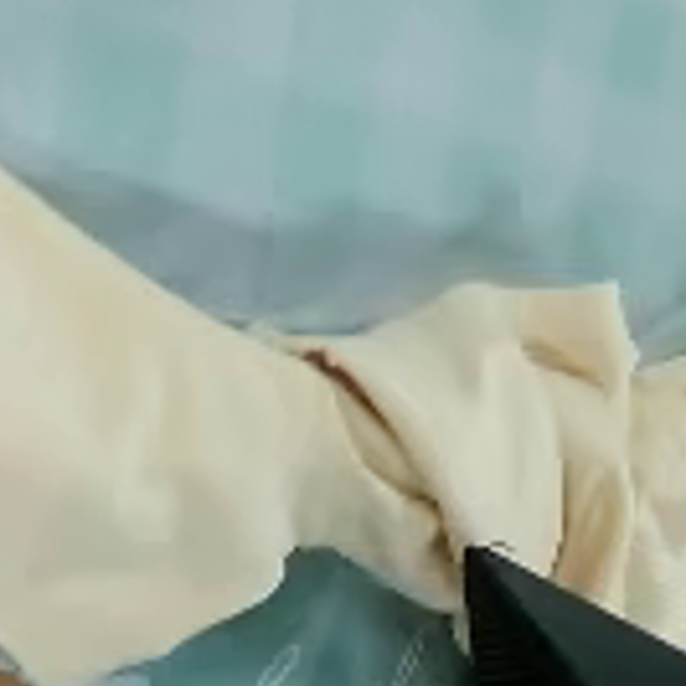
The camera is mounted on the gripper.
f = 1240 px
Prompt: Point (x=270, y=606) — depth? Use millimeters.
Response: Looks like 411 mm.

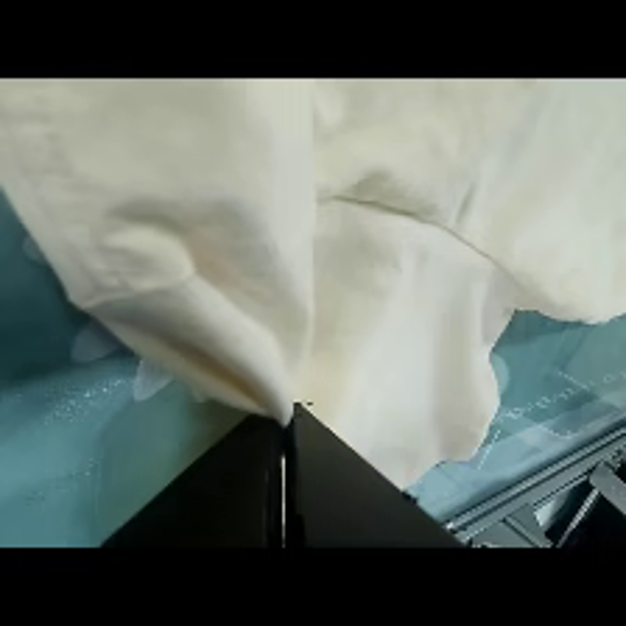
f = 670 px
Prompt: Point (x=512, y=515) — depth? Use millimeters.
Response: Looks like 416 mm.

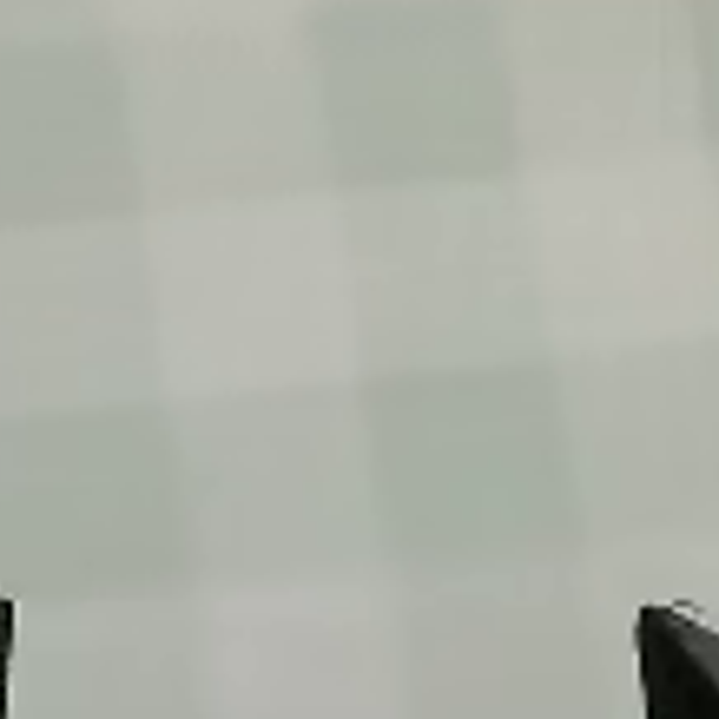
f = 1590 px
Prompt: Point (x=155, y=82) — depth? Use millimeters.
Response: Looks like 322 mm.

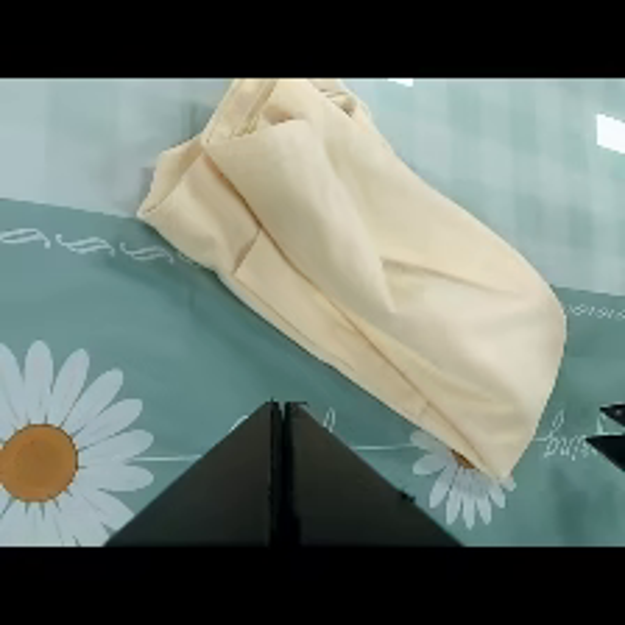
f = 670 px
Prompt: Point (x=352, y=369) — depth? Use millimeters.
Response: Looks like 442 mm.

